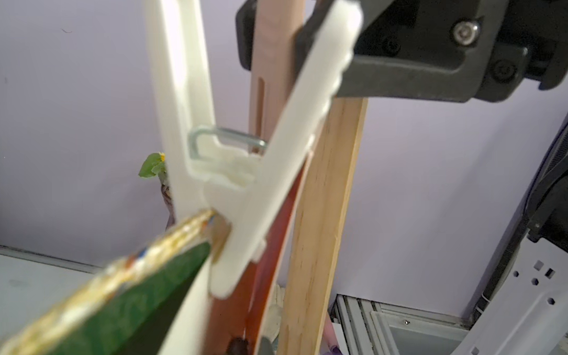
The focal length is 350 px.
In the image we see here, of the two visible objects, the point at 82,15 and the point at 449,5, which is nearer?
the point at 449,5

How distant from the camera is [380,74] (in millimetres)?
102

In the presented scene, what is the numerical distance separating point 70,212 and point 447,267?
751mm

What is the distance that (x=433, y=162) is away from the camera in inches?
25.86

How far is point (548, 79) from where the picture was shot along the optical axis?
12.8cm

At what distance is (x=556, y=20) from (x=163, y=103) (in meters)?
0.127

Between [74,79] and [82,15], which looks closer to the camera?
[82,15]

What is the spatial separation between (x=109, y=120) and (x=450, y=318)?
2.555ft

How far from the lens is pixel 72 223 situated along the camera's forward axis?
66.2 centimetres

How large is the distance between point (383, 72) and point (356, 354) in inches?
25.00

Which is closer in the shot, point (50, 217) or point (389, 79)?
point (389, 79)

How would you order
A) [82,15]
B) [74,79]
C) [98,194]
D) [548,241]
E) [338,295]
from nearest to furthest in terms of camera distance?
[548,241] → [82,15] → [74,79] → [98,194] → [338,295]

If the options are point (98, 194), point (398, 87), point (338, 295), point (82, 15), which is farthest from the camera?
point (338, 295)

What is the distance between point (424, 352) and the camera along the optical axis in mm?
687

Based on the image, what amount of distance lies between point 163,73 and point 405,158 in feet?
2.046

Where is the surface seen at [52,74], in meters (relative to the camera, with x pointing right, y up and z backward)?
(-0.391, 0.162, -0.553)

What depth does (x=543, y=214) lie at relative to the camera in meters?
0.352

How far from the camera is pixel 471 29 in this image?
0.362ft

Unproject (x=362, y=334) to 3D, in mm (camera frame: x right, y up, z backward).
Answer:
(142, -272, -689)

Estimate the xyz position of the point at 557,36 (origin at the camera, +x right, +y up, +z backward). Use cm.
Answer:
(8.9, 4.4, -12.2)

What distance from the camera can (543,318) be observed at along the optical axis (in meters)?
0.345

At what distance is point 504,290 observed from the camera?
1.225 feet

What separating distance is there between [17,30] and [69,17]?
92mm
